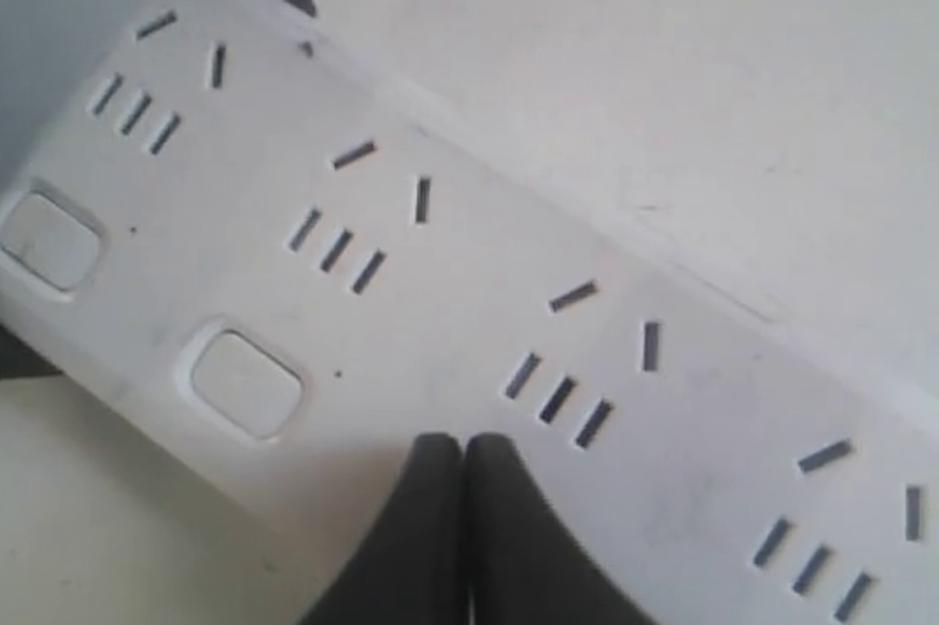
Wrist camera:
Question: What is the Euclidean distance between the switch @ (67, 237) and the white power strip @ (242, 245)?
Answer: Approx. 3.0 cm.

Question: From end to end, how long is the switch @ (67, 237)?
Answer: Approx. 1.7 cm.

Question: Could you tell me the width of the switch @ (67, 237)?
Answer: Approx. 1.1 cm.

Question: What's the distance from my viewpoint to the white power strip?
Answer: Approx. 14.2 cm.

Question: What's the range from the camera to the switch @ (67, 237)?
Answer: Approx. 14.5 cm.

